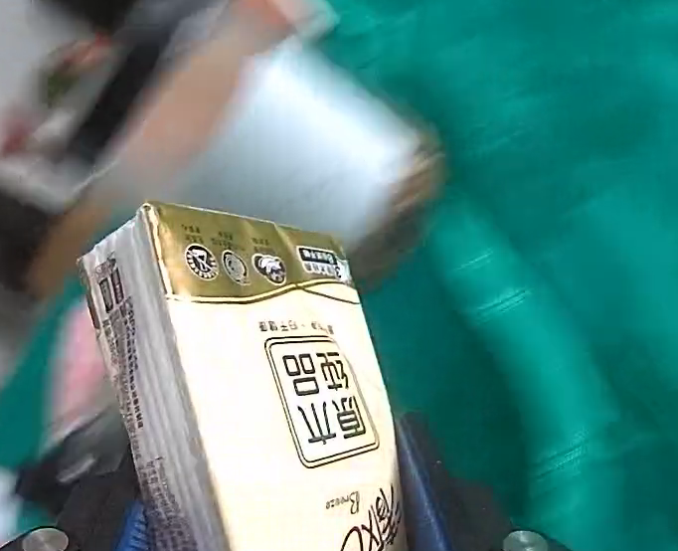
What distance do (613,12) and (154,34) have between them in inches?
108.91

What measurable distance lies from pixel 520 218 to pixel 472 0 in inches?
4.93

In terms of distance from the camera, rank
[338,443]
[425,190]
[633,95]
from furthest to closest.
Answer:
[425,190] > [633,95] > [338,443]

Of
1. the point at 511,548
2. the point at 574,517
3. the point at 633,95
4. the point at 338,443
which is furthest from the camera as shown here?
the point at 633,95

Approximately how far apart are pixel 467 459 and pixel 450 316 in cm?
4.6

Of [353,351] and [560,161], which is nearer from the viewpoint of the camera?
[353,351]

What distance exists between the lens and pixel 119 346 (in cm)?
9.1

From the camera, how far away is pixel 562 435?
136 millimetres

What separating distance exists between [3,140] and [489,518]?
3509 mm

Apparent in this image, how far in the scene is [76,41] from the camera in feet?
8.75

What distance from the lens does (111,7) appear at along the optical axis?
2620mm

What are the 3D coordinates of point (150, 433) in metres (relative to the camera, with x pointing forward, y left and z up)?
(0.087, 0.028, -0.024)

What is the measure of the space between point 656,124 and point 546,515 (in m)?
0.11

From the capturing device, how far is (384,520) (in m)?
0.10

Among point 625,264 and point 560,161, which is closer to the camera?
point 625,264

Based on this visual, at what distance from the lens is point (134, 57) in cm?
264.0

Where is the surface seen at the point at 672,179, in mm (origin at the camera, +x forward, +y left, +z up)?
(141, -87, 24)

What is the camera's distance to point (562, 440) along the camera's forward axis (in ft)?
0.45

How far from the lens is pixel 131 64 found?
8.713ft

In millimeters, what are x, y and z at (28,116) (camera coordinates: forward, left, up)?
(2900, 1656, 859)

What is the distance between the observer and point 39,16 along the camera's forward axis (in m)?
2.59

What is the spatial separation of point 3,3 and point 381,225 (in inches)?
124.12

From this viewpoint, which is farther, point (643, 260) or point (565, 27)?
point (565, 27)
